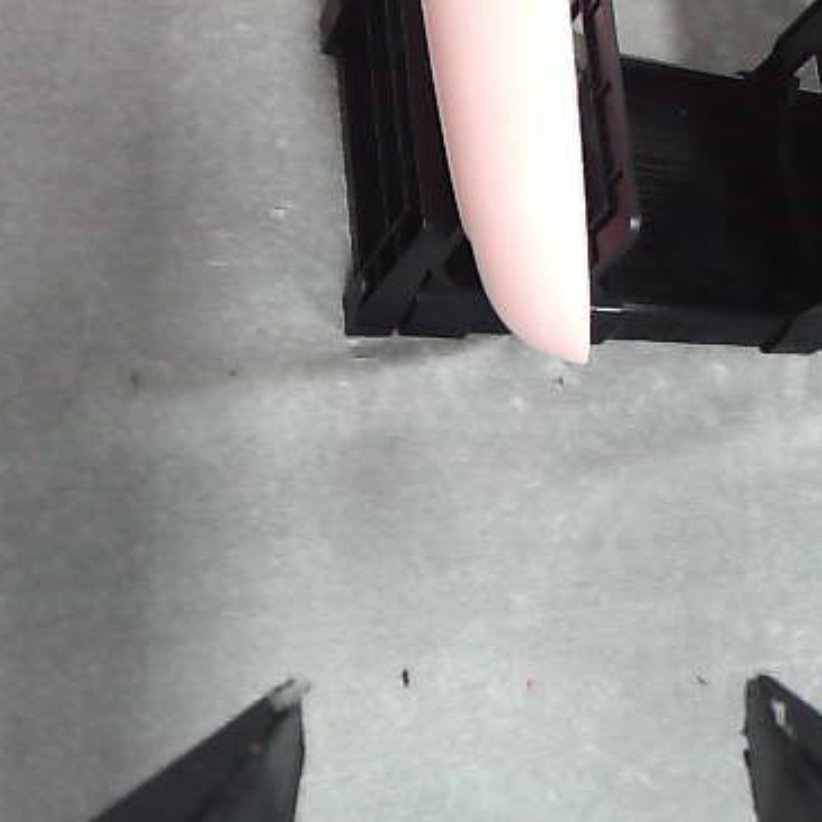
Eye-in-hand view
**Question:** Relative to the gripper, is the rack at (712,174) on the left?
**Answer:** No

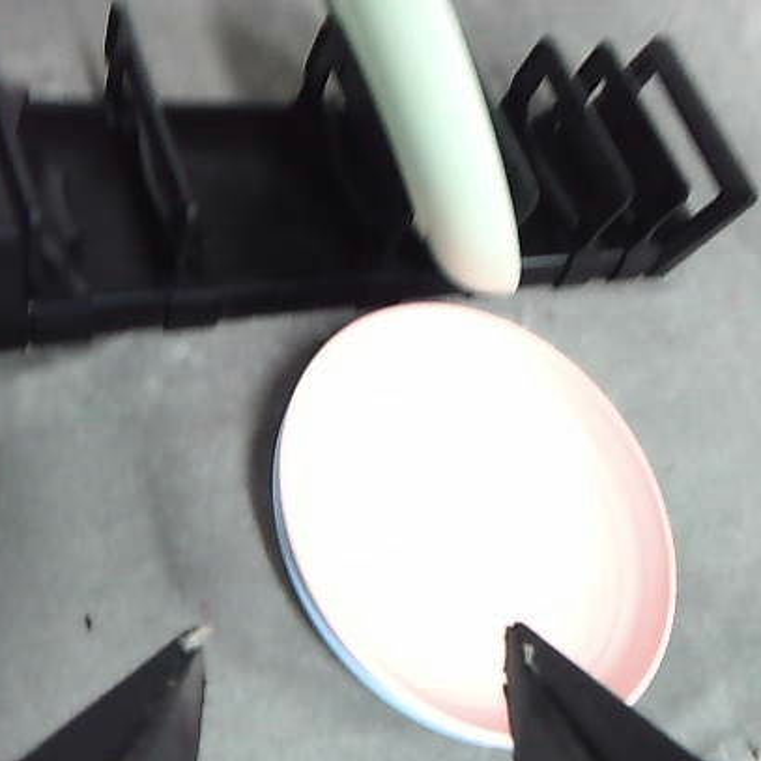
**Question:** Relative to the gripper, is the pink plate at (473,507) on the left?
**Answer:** No

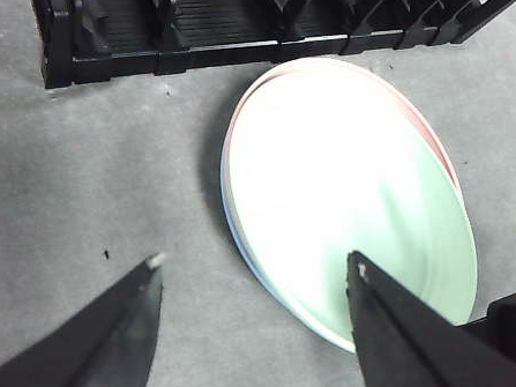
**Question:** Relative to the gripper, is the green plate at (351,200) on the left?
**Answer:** No

